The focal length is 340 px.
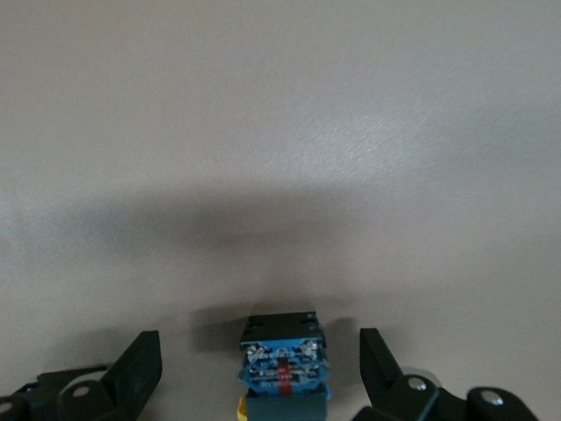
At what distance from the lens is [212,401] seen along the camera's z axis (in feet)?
0.525

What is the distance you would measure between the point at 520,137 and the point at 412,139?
1.89 inches

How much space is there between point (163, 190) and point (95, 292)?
0.058 metres

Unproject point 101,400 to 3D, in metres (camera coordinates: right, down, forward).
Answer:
(-0.053, 0.055, 0.099)

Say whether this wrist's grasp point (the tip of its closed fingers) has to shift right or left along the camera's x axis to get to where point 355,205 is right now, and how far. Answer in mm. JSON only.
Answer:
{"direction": "right", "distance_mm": 44}

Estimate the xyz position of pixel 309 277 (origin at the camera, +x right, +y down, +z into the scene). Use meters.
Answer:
(0.012, 0.030, 0.155)

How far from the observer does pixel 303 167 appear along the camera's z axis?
15.2cm

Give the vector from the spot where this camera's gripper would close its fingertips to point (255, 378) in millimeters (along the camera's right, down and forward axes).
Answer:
(0, 4, -35)

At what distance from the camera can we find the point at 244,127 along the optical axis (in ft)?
0.495

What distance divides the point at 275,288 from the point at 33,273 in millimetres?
113

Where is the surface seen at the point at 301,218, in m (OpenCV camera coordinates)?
(0.008, 0.003, 0.153)

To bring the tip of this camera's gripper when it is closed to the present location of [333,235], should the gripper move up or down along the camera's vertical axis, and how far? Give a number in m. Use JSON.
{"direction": "up", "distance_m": 0.049}

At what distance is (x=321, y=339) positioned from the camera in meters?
0.133

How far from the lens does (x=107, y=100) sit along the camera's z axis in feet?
0.495

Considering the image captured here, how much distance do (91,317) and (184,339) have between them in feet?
0.147

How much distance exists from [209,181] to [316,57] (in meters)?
0.072

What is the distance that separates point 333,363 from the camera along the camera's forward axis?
0.158 meters

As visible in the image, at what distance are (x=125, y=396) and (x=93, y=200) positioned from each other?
8.5 cm

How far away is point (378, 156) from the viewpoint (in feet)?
0.495

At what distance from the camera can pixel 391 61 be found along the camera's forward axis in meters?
0.148

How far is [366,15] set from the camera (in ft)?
0.481

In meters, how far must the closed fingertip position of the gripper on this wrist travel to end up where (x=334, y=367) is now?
0.038
